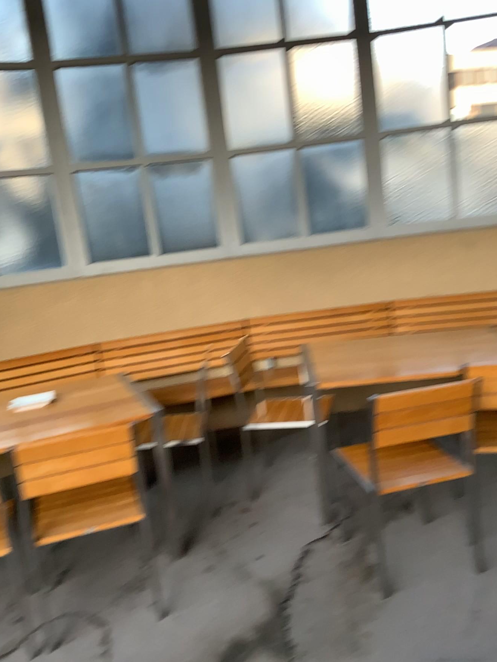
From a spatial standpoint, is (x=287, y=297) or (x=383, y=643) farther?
(x=287, y=297)

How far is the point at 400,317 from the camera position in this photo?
4.42 metres

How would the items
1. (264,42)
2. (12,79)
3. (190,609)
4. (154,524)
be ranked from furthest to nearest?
(264,42) > (12,79) > (154,524) > (190,609)

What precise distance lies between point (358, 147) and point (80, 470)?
322 centimetres

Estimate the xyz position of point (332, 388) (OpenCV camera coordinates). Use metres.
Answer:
(0.41, 0.28, 2.93)

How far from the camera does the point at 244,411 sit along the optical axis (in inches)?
140

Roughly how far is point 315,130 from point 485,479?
8.78 ft

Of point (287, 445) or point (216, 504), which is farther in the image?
point (287, 445)

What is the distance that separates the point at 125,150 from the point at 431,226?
2.33 metres

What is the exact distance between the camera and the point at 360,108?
4377 millimetres

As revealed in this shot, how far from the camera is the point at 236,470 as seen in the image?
387 centimetres

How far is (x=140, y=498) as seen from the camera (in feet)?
11.7

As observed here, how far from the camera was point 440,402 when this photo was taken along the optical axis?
7.75ft

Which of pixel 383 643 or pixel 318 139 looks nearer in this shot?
pixel 383 643

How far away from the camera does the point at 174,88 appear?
169 inches

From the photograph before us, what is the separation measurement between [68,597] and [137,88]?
329cm

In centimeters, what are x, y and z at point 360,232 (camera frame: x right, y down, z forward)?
(85, -75, 455)

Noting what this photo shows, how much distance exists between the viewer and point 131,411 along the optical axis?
8.86 ft

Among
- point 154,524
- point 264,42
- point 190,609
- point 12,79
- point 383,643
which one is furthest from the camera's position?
point 264,42

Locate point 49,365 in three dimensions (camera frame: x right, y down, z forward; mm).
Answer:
(-1363, 237, 4128)

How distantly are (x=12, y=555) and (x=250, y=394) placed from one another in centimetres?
147

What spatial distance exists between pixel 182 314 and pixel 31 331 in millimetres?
1040

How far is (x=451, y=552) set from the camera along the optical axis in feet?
8.87
